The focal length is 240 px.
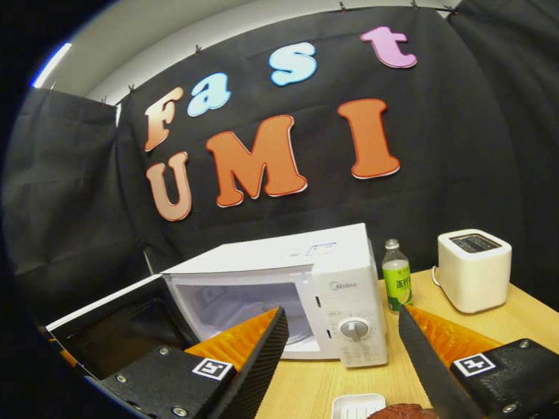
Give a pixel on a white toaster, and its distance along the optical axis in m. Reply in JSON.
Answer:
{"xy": [474, 269], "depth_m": 0.278}

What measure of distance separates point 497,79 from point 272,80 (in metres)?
0.865

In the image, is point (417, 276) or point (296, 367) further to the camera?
point (417, 276)

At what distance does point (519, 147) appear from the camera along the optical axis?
1.403 feet

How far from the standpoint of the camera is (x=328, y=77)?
2.198ft

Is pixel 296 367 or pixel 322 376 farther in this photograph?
pixel 296 367

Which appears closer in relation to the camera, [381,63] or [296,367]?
[296,367]

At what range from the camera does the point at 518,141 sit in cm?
42.6

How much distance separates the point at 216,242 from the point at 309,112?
24.60 inches

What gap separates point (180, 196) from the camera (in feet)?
2.956

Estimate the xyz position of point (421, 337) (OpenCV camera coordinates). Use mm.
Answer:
(69, 79, 88)

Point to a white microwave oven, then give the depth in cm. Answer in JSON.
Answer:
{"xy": [301, 289], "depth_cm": 29.3}

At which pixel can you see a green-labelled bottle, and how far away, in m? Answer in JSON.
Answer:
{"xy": [396, 282], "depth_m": 0.406}

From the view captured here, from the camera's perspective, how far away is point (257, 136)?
76.4 centimetres

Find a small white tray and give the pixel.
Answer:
(348, 412)

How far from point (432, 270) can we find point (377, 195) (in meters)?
0.312

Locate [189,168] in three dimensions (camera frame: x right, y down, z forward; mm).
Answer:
(-375, -180, 877)

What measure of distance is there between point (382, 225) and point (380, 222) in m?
0.012

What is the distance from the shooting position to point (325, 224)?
715mm

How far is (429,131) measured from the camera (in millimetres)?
579

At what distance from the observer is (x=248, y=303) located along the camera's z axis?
0.555m
